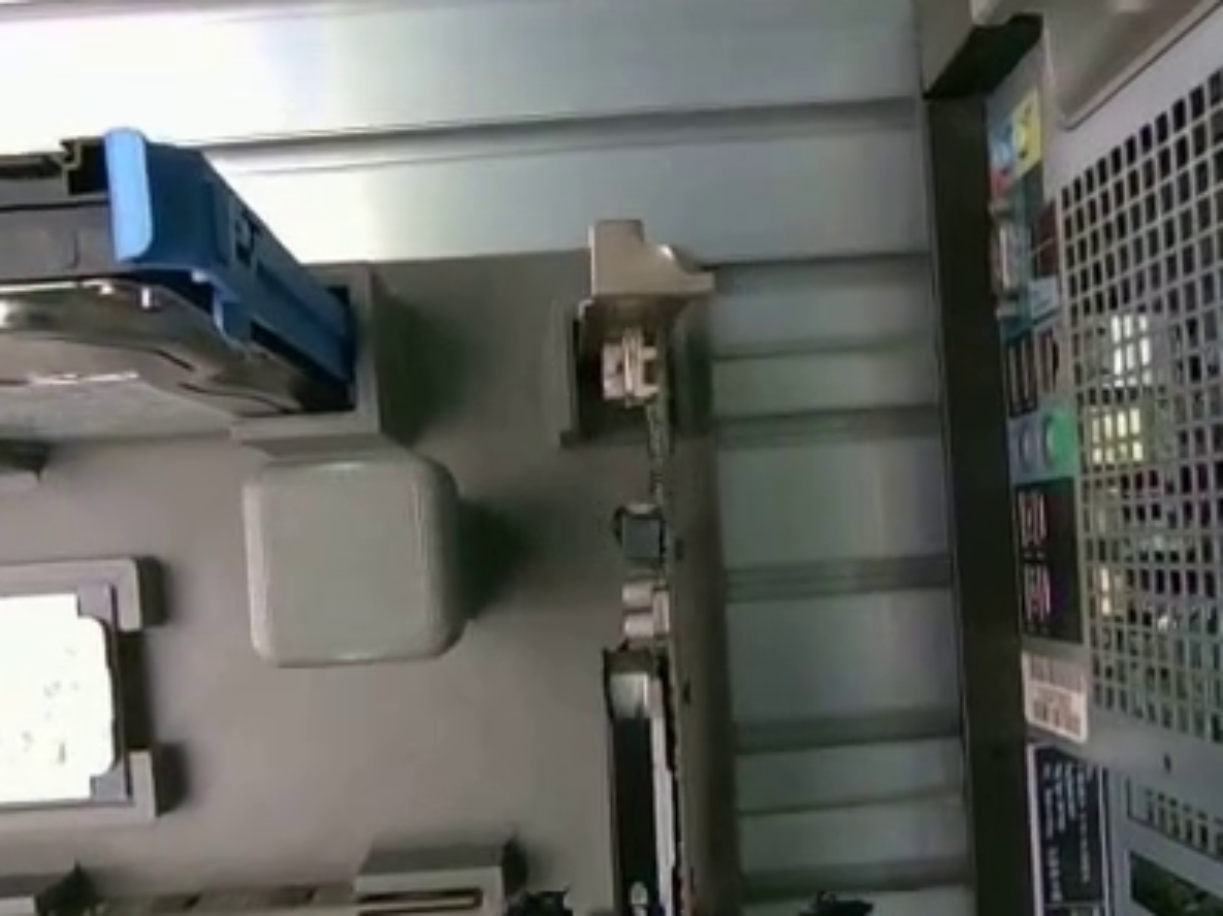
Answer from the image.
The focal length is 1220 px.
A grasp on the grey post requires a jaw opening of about 29 mm.
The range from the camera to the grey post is 169 mm.
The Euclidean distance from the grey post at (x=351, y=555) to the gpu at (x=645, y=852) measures 98 mm.
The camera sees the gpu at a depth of 238 mm.
